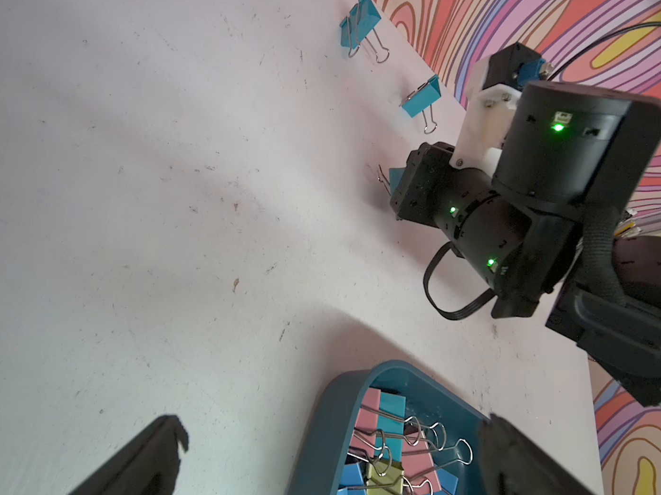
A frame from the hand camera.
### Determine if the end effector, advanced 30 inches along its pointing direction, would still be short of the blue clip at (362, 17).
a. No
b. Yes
a

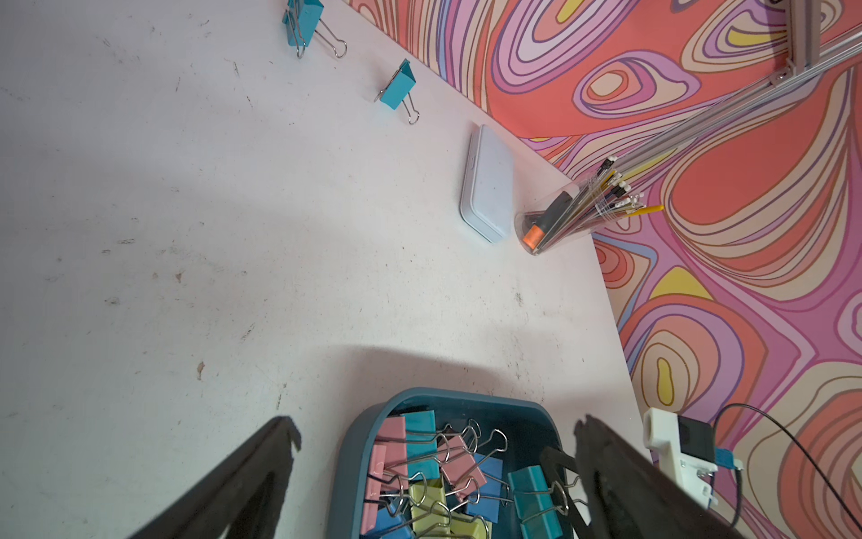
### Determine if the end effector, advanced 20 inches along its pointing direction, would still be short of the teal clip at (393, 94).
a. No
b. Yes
a

